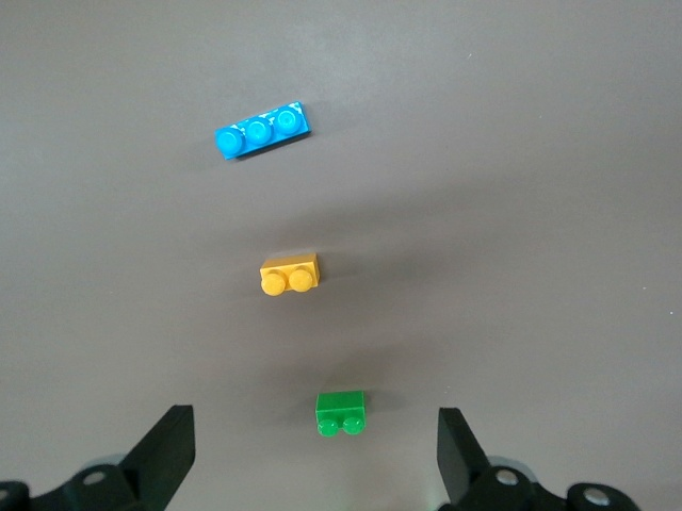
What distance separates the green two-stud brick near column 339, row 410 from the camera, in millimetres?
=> around 531 millimetres
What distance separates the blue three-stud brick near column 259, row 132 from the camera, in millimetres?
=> around 415 millimetres
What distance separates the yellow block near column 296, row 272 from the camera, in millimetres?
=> around 463 millimetres
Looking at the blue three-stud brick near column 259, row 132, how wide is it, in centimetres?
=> around 3.1 centimetres
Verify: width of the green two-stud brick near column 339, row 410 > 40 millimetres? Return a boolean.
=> true
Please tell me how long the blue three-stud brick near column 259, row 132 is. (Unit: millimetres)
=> around 96 millimetres
